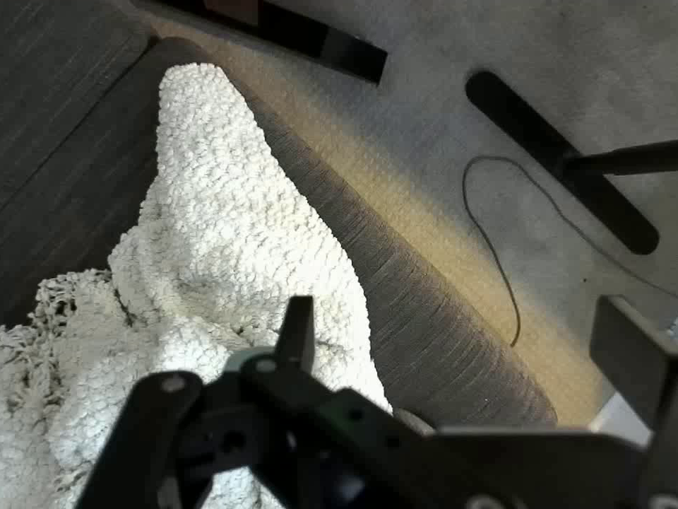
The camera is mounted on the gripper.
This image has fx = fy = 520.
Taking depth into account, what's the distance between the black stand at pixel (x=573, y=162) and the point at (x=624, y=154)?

Around 221 millimeters

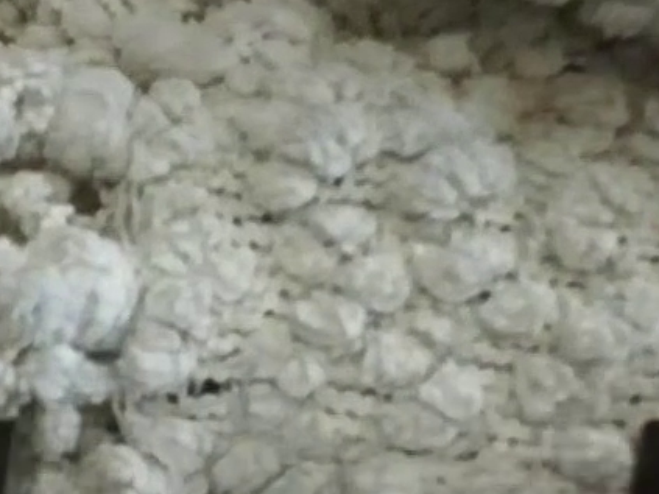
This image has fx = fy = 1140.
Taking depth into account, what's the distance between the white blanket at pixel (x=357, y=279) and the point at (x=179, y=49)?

Around 55 millimeters

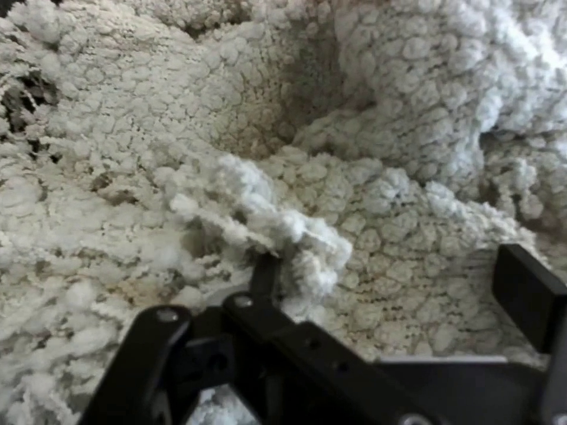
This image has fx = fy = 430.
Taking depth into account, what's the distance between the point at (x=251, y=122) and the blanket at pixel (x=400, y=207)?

Around 98 millimeters

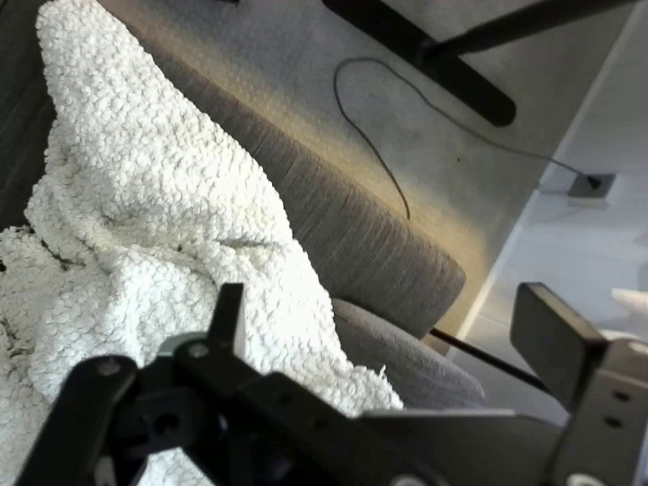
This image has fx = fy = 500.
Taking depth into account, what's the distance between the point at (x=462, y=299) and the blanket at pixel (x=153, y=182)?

Around 1114 millimeters

